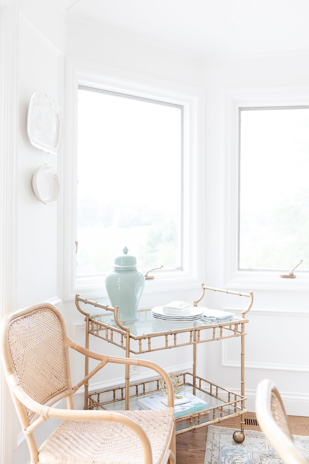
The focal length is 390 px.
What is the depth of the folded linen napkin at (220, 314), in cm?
224.6
